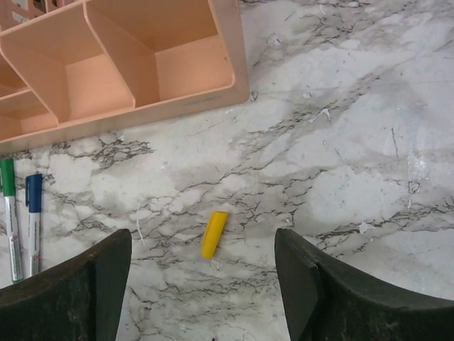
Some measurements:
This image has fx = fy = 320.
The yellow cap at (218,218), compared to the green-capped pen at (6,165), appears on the right side in the image.
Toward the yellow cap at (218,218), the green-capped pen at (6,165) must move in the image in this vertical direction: down.
